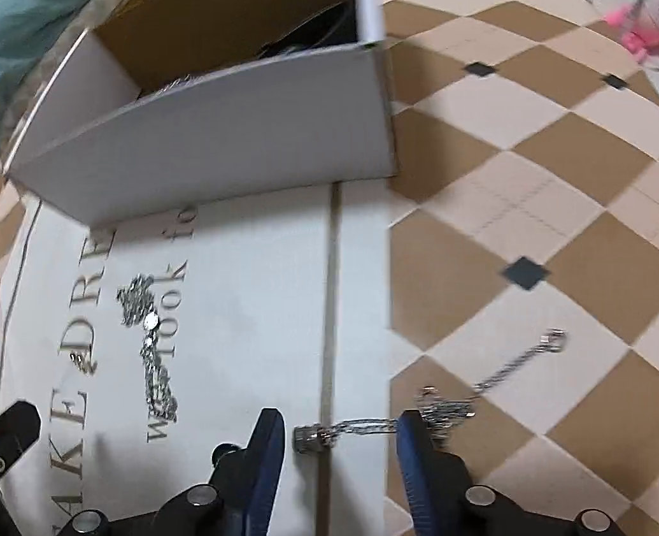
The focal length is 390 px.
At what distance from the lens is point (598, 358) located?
0.116 metres

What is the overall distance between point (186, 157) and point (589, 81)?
209mm

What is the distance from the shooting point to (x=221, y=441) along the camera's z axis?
0.137m

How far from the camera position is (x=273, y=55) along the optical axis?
0.629 ft

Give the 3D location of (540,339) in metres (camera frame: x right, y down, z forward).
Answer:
(0.076, 0.024, 0.125)

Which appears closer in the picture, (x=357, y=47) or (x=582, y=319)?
(x=357, y=47)

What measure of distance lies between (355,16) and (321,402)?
0.591 ft

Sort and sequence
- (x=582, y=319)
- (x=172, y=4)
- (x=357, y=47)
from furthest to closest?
(x=172, y=4) > (x=582, y=319) > (x=357, y=47)

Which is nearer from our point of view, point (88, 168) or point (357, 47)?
point (357, 47)

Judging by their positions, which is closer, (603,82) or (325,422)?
(325,422)

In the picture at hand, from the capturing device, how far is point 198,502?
0.070m

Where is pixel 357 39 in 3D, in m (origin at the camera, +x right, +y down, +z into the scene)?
(0.013, -0.113, 0.170)

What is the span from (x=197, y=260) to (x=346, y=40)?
4.95 inches

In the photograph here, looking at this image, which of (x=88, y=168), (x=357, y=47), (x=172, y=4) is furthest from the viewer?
(x=172, y=4)

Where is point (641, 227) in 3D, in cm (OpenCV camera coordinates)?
(13.3, -2.3, 13.0)

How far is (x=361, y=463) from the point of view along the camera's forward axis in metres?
0.123

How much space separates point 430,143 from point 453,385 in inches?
4.16

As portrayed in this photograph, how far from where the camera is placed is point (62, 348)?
17.5cm

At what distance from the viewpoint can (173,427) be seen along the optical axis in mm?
143

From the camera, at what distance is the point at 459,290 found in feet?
0.457

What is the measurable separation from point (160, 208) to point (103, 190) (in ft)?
0.105

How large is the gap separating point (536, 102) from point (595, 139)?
0.035 m

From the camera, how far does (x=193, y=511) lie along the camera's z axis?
0.067 m
